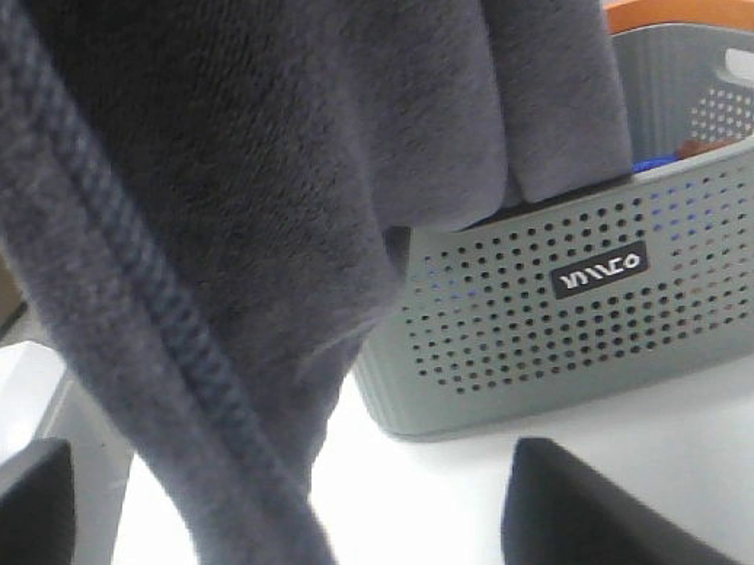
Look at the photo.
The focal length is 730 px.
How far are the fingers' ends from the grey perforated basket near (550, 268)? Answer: 29.1 cm
